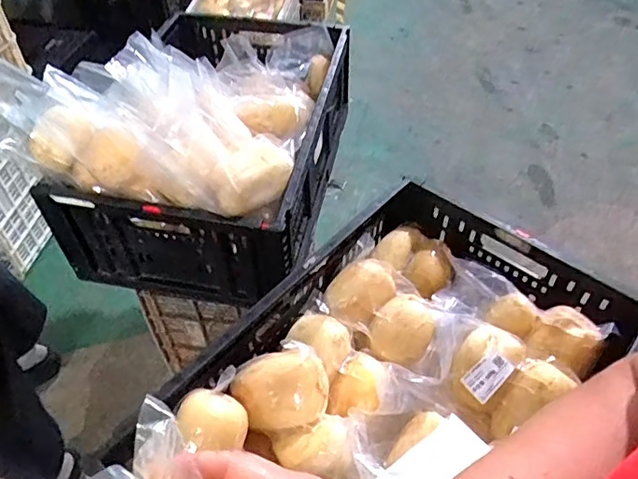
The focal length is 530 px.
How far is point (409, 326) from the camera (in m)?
0.709
